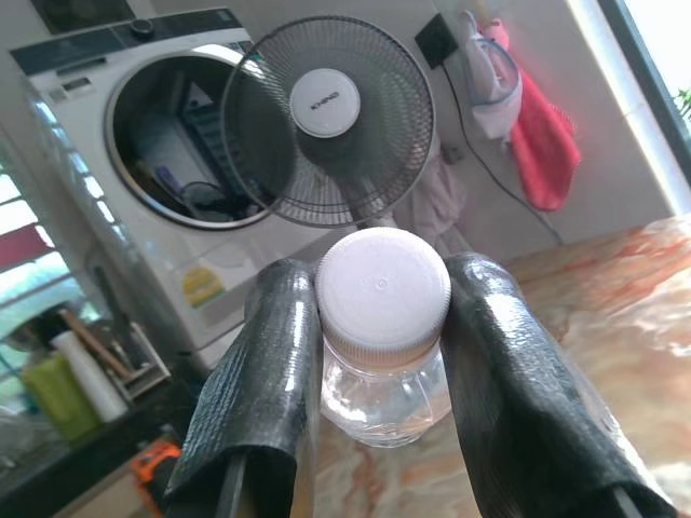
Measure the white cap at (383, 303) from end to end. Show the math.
Real size ~ 3.0 cm
Edge pixels: (383, 228), (383, 367)
Size in the image = 367 - 228 = 139 px
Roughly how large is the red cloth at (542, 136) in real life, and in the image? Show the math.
Real size ~ 27.1 cm
Edge pixels: (529, 76), (559, 207)
Size in the image = sqrt((559 - 529)**2 + (207 - 76)**2) = 134 px
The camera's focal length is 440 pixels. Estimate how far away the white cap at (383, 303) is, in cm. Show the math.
Depth = focal length * real size / size in the image = 440 * 3.0 / 139 = 9.5 cm
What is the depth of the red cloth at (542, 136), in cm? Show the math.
Depth = focal length * real size / size in the image = 440 * 27.1 / 134 = 89.0 cm
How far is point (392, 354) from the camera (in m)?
0.084
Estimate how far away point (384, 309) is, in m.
0.087
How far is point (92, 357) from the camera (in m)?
0.977
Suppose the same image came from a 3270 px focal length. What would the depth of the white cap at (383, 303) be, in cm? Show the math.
Depth = focal length * real size / size in the image = 3270 * 3.0 / 139 = 70.6 cm
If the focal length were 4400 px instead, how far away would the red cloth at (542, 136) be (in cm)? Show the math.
Depth = focal length * real size / size in the image = 4400 * 27.1 / 134 = 889.9 cm
